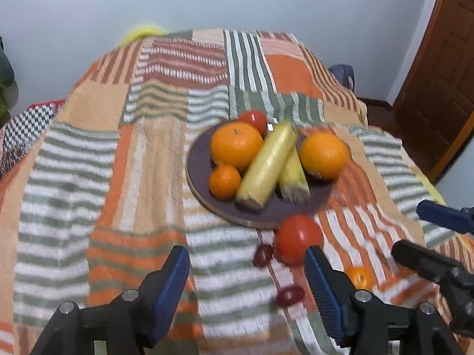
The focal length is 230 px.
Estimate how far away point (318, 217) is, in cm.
26.8
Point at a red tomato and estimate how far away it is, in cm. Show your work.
Pixel: (298, 232)
Edge pixels: (276, 256), (315, 223)
Size in pixels = sqrt((315 - 276)^2 + (256 - 223)^2) = 51 px
Real size: about 4.9 cm
Distance from the camera = focal length * real size / size in pixels = 230 * 4.9 / 51 = 22.1 cm
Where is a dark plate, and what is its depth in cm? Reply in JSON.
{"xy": [200, 166], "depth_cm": 28.6}
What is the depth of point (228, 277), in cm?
20.7
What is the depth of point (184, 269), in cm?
10.7
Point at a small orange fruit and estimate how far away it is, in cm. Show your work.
Pixel: (225, 179)
Edge pixels: (215, 198), (232, 166)
Size in pixels = sqrt((232 - 215)^2 + (198 - 166)^2) = 36 px
Real size: about 4.0 cm
Distance from the camera = focal length * real size / size in pixels = 230 * 4.0 / 36 = 25.6 cm
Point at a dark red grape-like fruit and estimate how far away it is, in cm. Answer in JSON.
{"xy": [290, 295], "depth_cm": 18.6}
